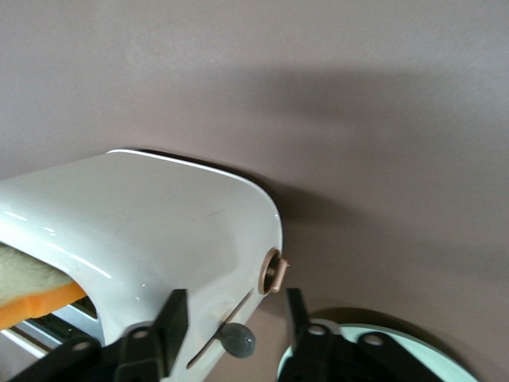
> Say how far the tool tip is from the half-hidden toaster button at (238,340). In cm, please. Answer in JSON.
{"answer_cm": 5.0}
